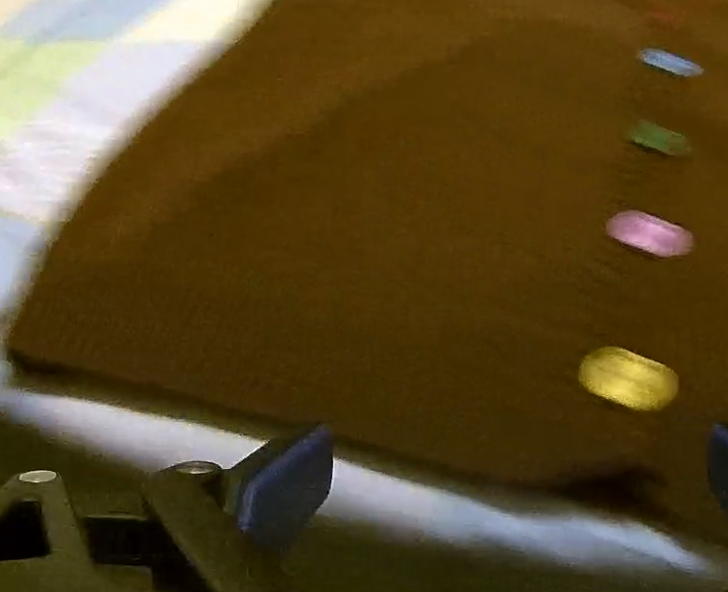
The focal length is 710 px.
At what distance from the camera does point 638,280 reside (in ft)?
0.740

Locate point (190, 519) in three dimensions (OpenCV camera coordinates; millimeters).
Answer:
(-21, 26, 81)

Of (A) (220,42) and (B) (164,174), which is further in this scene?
(A) (220,42)

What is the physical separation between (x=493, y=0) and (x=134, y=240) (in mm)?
250

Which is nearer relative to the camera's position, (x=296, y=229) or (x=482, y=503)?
(x=482, y=503)

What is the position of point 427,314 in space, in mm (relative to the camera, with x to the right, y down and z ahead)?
(20, 6, 227)

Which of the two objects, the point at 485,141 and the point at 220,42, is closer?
the point at 485,141

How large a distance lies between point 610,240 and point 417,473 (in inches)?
4.25

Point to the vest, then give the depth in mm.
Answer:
(440, 208), 260 mm

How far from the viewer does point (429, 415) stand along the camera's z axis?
8.00 inches

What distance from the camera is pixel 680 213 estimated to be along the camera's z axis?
0.806ft

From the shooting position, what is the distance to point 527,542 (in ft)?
0.592

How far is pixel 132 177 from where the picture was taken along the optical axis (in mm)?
292

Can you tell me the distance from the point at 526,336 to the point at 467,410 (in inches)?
1.27

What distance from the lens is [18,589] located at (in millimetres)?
63

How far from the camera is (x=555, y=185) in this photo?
0.263m

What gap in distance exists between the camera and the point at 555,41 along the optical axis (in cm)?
34.1

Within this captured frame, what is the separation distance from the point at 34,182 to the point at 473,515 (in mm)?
255
